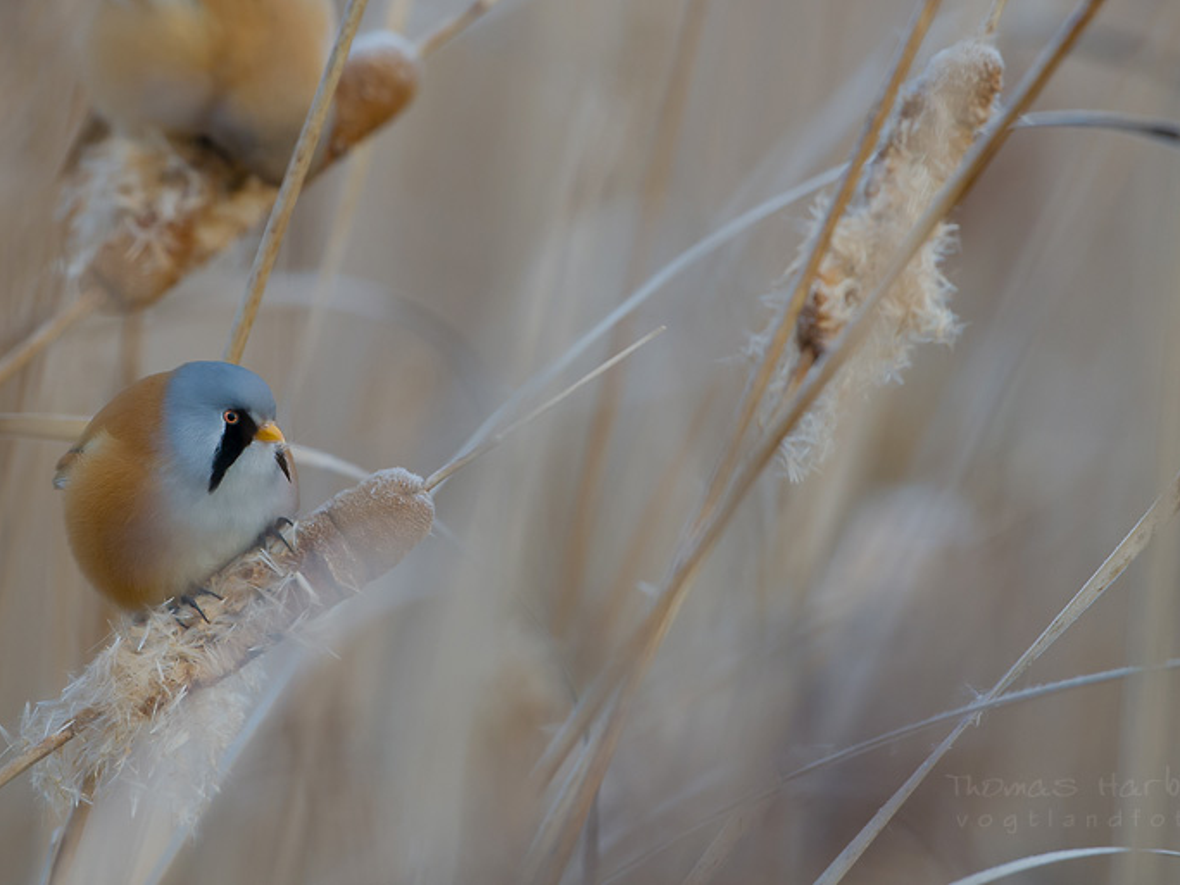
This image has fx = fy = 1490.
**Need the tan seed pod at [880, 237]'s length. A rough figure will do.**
12 centimeters

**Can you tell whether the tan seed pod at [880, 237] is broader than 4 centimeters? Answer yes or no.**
No

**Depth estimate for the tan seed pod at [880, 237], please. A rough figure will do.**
39 centimeters

